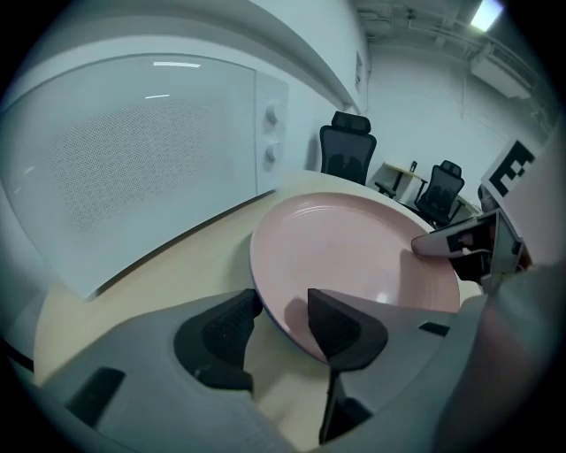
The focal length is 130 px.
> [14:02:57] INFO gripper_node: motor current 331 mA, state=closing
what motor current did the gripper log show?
331 mA
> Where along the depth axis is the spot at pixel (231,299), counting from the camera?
75 mm
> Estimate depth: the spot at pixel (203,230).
210 mm
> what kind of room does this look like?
an office or lab with white walls
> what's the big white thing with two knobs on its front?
a microwave
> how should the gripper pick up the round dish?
pinch it firmly by the rim and keep it level as you lift.
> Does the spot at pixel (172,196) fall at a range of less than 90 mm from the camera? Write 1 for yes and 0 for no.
0
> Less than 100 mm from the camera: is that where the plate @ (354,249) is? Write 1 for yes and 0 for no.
0
